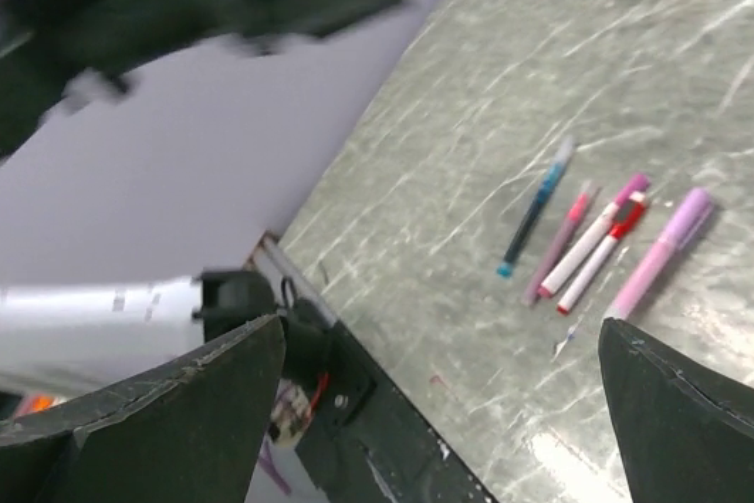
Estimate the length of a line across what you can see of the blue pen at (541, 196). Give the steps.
True span ≈ 14.4 cm
Edge pixels: (501, 276), (572, 138)
Apparent span = √((572 - 501)² + (276 - 138)²) = 155 px
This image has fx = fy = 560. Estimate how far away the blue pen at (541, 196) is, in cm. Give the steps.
Depth = focal length × true span / apparent span = 560 × 14.4 / 155 = 52.0 cm
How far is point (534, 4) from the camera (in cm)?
64.3
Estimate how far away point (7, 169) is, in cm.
63.0
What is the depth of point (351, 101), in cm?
81.8
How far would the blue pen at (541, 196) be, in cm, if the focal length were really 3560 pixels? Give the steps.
Depth = focal length × true span / apparent span = 3560 × 14.4 / 155 = 330.7 cm
